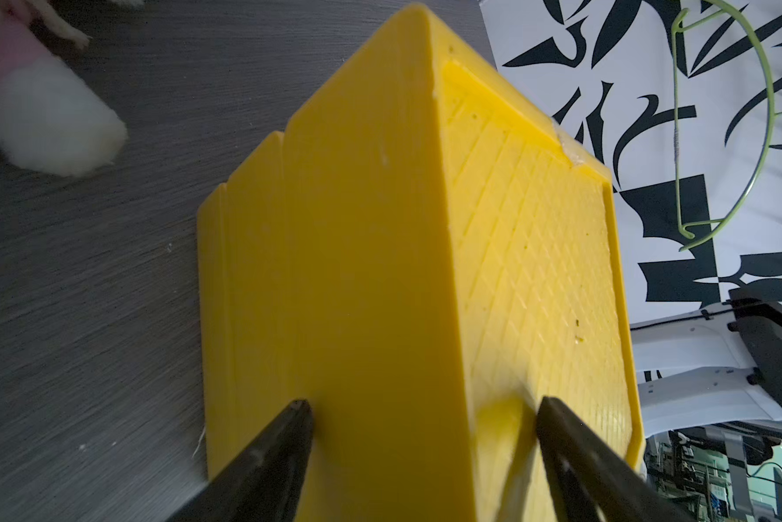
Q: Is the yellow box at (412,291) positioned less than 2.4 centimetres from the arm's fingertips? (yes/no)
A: no
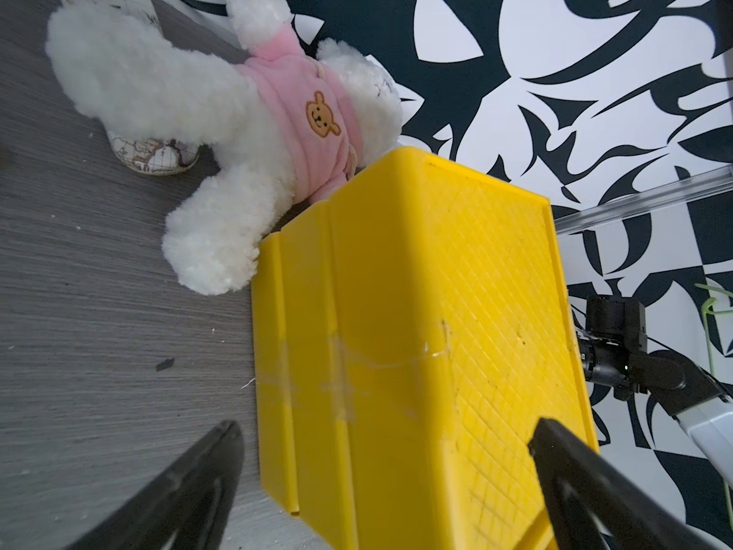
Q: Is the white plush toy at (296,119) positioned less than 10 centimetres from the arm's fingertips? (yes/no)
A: no
